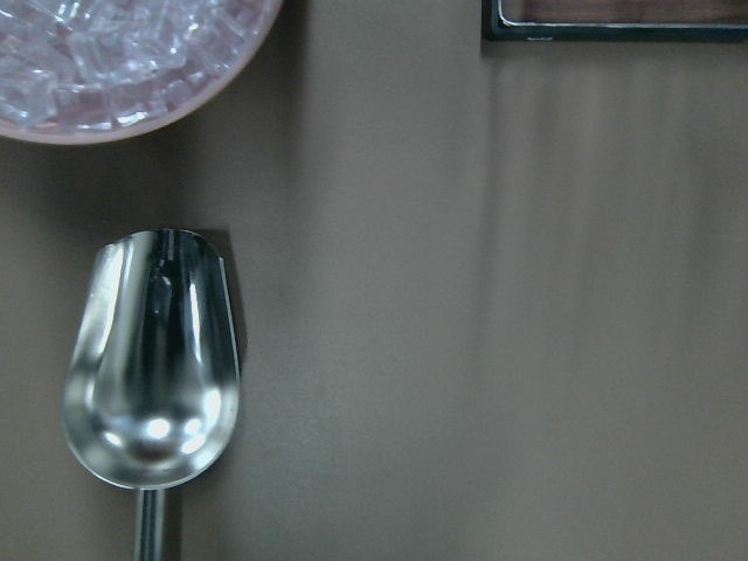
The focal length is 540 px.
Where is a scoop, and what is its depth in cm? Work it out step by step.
Location: (152, 388)
Edge pixels: (69, 373), (236, 413)
Span in the image = √((236 − 69)² + (413 − 373)²) = 172 px
True span ≈ 9.6 cm
Depth = focal length × true span / span in the image = 540 × 9.6 / 172 = 30.1 cm
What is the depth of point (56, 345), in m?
0.33
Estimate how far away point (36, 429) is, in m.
0.34
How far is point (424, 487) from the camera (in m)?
0.38
